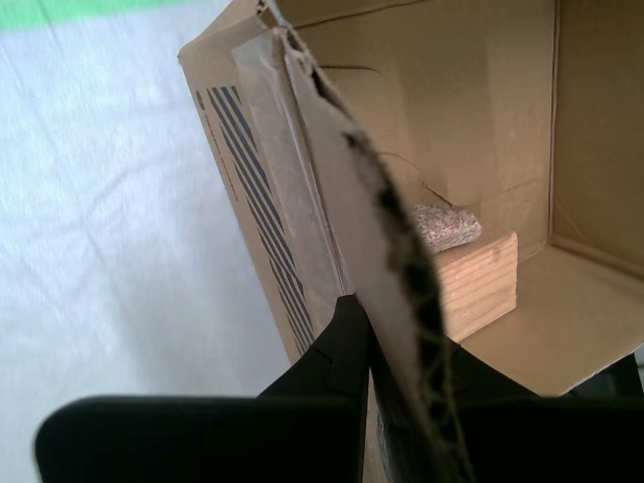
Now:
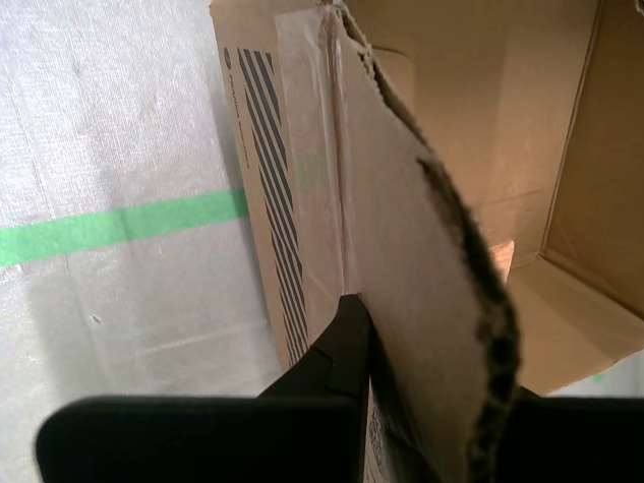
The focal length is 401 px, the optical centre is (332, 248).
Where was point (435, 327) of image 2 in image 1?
on the gripper
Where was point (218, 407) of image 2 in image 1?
on the gripper
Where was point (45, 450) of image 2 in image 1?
on the gripper
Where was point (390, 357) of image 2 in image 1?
on the gripper
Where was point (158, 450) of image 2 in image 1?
on the gripper
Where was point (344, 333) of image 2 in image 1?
on the gripper
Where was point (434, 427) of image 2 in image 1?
on the gripper
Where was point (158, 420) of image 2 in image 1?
on the gripper
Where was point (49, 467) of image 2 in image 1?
on the gripper
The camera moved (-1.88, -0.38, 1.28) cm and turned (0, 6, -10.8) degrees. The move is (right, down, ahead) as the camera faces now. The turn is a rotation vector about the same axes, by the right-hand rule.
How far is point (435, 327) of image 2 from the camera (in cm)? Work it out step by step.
Match in image 1: it moves with the camera, so can't triangulate
Estimated depth ≈ 6.1 cm
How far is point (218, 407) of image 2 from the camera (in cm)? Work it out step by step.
Match in image 1: it moves with the camera, so can't triangulate
Estimated depth ≈ 3.4 cm
